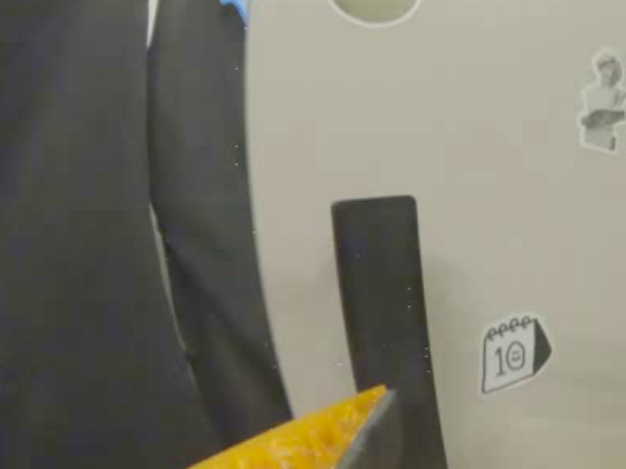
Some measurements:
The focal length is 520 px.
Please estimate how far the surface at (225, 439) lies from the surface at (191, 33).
104.1cm
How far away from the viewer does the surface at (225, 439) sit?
117.0cm
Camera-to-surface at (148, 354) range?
104.7cm
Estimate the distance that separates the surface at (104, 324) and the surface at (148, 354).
12.6cm
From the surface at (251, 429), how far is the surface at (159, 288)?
40.5cm
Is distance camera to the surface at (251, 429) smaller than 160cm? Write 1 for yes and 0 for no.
1
